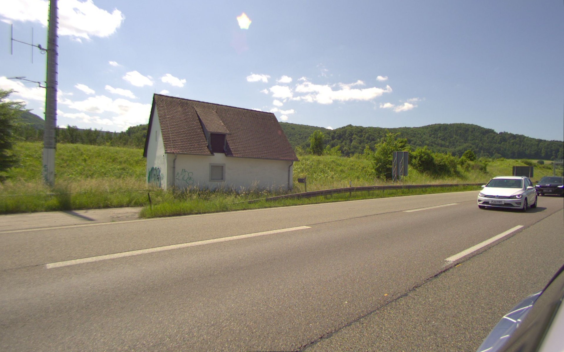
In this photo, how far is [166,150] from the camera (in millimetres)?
17920

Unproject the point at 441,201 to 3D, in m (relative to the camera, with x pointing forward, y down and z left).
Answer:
(16.59, 1.58, -9.31)

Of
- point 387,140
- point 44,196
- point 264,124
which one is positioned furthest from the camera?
point 387,140

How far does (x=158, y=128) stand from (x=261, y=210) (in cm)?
1187

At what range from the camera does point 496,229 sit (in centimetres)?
801

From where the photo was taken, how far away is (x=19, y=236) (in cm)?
703

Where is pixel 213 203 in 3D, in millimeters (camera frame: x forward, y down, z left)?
(12322, 1262, 2754)

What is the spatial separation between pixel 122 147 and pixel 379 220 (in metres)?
28.7

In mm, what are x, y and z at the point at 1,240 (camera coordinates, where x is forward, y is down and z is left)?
(6555, 1467, 6209)

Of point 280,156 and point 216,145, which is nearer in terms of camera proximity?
point 216,145

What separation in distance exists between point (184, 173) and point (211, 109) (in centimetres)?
606

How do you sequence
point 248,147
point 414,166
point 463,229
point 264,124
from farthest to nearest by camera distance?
point 414,166
point 264,124
point 248,147
point 463,229

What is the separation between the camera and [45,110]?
53.2 ft

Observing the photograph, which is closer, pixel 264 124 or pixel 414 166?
pixel 264 124

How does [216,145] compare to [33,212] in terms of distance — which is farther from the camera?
[216,145]

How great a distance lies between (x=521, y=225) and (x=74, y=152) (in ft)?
99.5

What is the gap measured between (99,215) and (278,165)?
14.1 m

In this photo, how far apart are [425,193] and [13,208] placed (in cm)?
2594

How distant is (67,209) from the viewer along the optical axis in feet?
43.6

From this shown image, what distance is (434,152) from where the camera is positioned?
142 feet

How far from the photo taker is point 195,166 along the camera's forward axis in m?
19.5

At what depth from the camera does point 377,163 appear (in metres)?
32.6

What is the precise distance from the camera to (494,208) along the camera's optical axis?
13.5 metres
